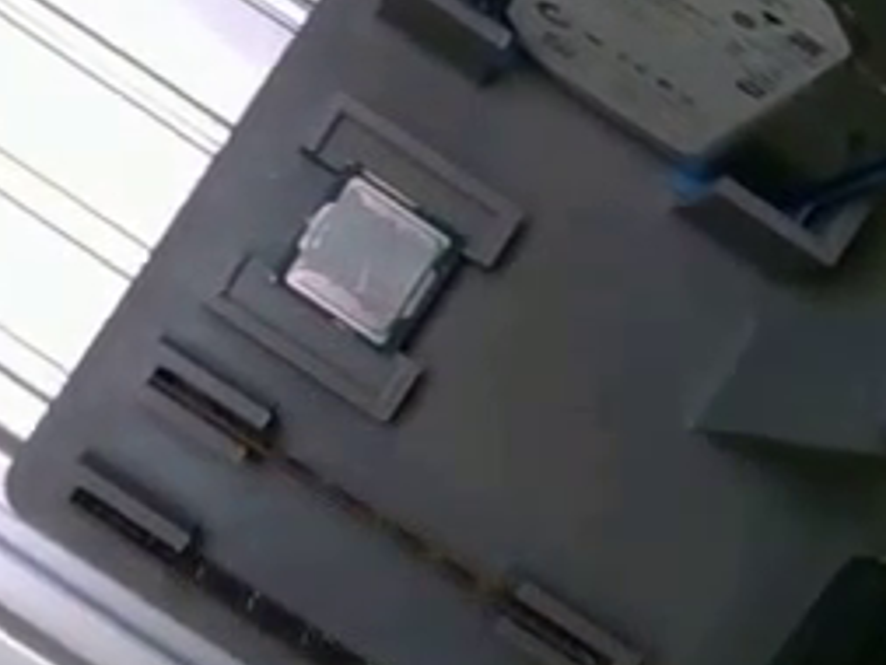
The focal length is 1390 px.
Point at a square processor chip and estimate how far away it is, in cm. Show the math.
Position in the image: (369, 267)
Edge pixels: (309, 219), (428, 299)
Apparent span = √((428 - 309)² + (299 - 219)²) = 143 px
Real span ≈ 3.6 cm
Depth = focal length · real span / apparent span = 1390 · 3.6 / 143 = 35.0 cm
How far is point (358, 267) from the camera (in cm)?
34.6
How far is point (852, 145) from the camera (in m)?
0.28
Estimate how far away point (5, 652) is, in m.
0.37
